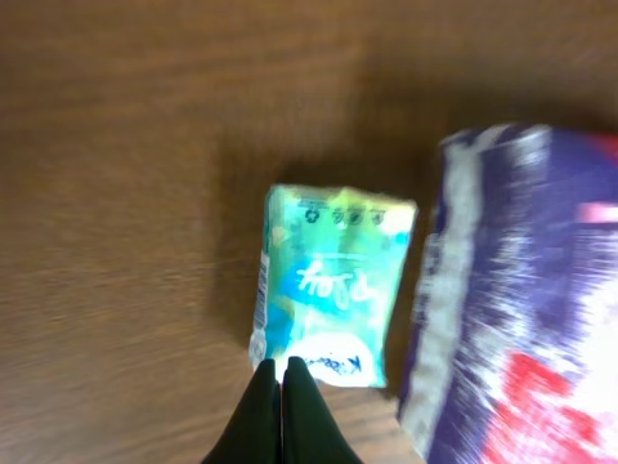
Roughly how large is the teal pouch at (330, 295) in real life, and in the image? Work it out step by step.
Real span ≈ 7.0 cm
Endpoints: (321, 379), (343, 188)
Span in the image = sqrt((343 - 321)^2 + (379 - 188)^2) = 192 px
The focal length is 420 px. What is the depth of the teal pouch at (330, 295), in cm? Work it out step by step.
Distance = focal length * real span / span in the image = 420 * 7.0 / 192 = 15.3 cm
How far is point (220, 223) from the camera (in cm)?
17.2
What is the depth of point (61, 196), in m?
0.160
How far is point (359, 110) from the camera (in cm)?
17.3
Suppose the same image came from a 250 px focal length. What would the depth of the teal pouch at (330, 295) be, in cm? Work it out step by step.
Distance = focal length * real span / span in the image = 250 * 7.0 / 192 = 9.1 cm
